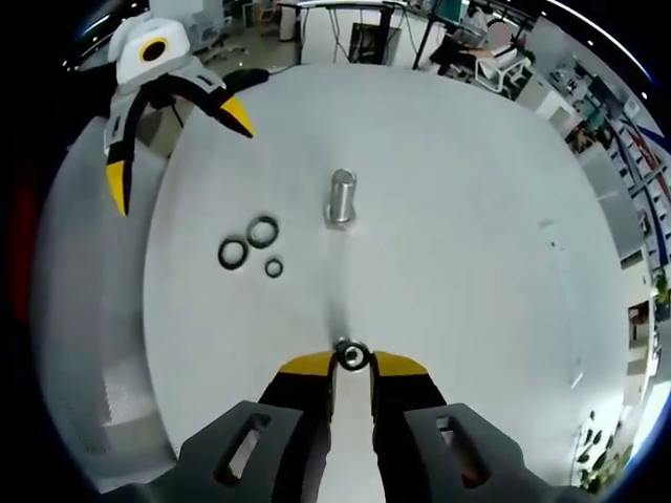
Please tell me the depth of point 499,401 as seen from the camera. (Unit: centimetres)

Approximately 16.9 cm.

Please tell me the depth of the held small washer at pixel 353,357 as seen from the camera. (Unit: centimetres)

Approximately 12.2 cm.

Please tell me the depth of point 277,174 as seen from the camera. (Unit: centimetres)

Approximately 23.8 cm.

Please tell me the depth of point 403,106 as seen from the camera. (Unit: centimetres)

Approximately 31.1 cm.

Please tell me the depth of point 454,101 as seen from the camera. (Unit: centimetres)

Approximately 34.8 cm.

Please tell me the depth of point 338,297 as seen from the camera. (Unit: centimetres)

Approximately 19.8 cm.

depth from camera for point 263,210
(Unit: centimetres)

About 22.1 cm.

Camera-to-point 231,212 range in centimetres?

Point 231,212 sits about 21.7 cm away.

